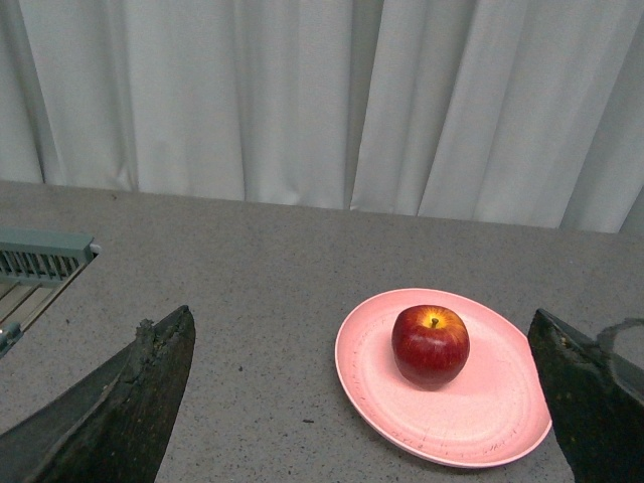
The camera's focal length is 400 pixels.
nearer item, the apple vs the spot at (x=460, y=188) ... apple
plate pixel ... (x=484, y=413)
more distant: the spot at (x=332, y=419) or the spot at (x=594, y=424) ... spot at (x=332, y=419)
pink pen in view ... No.
proximity winner the spot at (x=358, y=99) vs the spot at (x=288, y=362) ... spot at (x=288, y=362)
slatted grey fixture in view ... Yes.
